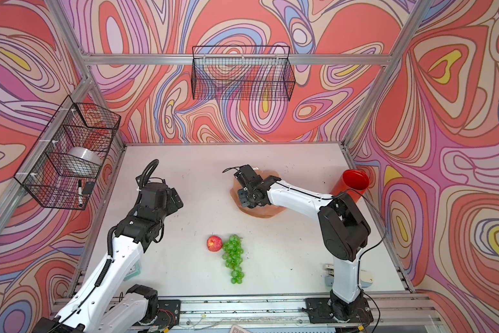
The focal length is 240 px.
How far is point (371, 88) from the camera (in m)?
1.035
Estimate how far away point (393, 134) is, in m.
0.930
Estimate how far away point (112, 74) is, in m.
0.979
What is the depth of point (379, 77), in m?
0.987
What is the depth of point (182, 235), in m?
0.930
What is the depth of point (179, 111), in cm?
113.0
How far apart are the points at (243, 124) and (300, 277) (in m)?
0.727
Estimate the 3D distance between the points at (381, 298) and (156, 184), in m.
0.828
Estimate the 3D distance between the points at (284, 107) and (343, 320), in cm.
85.7
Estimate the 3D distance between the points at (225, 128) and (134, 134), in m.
0.473
